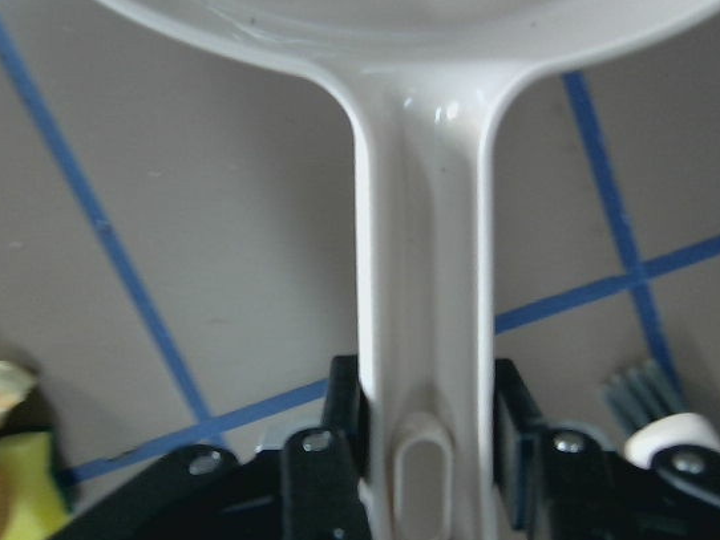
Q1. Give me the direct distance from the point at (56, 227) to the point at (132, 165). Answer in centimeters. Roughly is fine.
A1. 5

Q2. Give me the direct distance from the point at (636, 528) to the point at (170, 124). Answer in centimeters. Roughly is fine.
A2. 24

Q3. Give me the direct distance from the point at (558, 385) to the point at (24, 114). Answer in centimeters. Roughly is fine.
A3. 27

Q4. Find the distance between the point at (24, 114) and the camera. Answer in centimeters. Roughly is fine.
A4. 27

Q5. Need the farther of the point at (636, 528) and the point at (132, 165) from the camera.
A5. point at (132, 165)

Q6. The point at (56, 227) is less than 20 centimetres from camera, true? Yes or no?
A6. No.

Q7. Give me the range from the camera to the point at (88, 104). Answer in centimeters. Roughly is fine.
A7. 27

